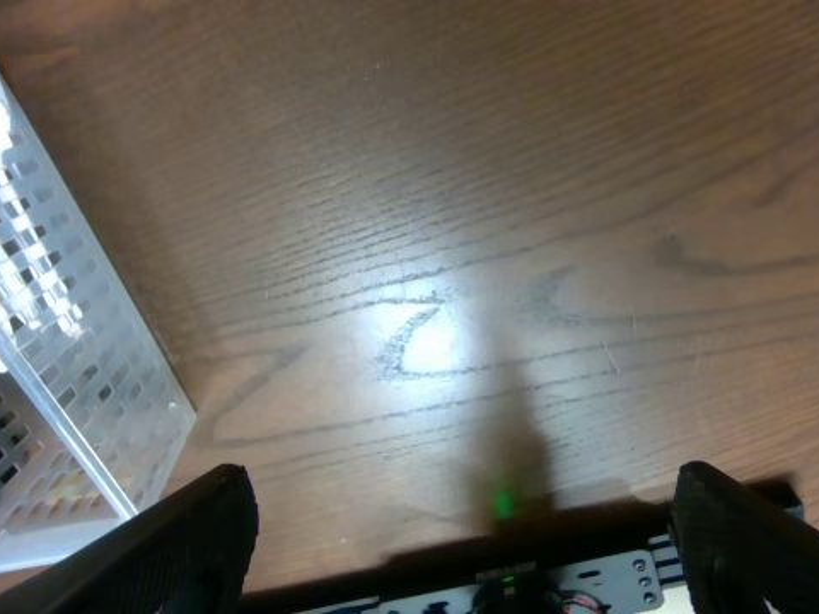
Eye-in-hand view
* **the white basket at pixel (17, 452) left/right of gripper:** left
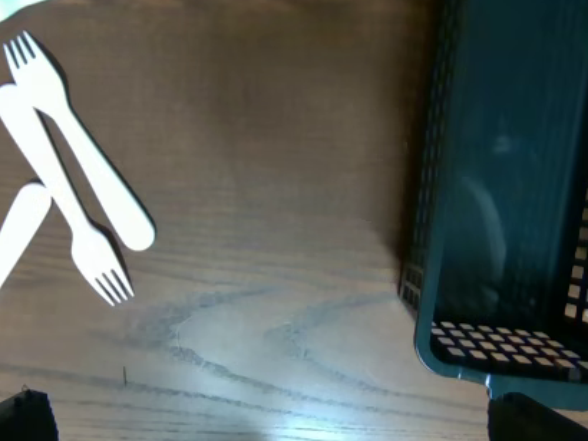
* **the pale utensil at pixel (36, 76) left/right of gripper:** left
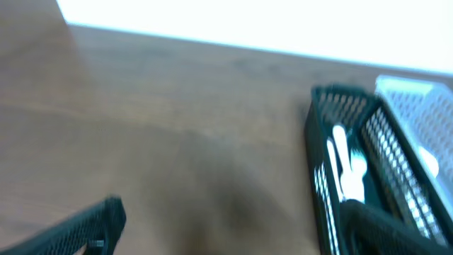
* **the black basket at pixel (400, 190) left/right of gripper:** right
